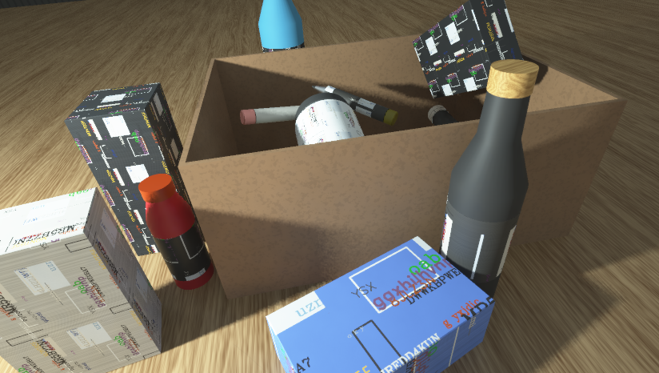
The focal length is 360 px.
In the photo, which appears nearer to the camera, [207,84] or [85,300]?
[85,300]

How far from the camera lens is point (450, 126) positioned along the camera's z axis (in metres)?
0.311

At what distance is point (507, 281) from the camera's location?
1.252ft

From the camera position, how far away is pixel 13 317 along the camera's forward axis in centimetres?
26.7

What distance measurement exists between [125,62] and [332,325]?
1.215 metres

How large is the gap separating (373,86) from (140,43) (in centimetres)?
116.1

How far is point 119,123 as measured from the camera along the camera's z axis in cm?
35.2

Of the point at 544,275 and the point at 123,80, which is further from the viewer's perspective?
the point at 123,80

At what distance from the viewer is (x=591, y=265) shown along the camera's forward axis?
1.282 ft

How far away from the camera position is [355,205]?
13.51 inches

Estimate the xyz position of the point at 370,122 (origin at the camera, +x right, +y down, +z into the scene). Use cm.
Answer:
(7.2, -11.1, 62.9)

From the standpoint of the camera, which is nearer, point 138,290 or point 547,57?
point 138,290

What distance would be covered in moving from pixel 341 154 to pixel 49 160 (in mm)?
637

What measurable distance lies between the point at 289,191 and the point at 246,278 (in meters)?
0.117

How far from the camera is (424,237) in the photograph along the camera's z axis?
38.6 centimetres

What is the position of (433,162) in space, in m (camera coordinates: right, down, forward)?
(0.095, -0.022, 0.330)

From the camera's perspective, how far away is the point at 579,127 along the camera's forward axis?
33.6 centimetres

